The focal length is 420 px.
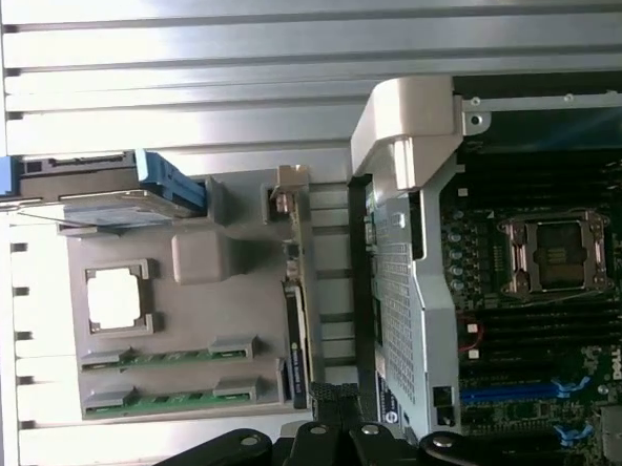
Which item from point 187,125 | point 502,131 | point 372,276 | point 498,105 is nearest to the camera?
point 498,105

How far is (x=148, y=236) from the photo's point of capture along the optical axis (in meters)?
0.366

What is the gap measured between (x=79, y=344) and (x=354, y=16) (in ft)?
1.280

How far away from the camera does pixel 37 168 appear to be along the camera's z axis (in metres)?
0.221

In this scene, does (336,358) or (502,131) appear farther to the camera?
(336,358)

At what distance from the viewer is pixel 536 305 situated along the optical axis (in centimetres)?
35.6

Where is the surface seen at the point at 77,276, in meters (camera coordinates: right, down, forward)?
(-0.207, 0.039, 0.365)

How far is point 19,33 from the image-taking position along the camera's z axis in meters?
0.385

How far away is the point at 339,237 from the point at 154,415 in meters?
0.230

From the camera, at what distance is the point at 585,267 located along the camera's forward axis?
35.6 centimetres

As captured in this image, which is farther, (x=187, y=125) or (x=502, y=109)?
(x=187, y=125)

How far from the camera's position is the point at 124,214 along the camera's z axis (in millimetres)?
287

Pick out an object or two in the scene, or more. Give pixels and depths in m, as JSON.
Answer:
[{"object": "ram sticks", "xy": [168, 357], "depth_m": 0.350}]

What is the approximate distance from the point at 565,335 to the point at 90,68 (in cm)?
49.2

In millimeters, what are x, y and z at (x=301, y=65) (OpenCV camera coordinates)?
(-9, -155, 387)

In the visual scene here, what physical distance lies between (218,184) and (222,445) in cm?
28.2

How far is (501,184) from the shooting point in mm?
363

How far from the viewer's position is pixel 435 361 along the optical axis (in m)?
0.206
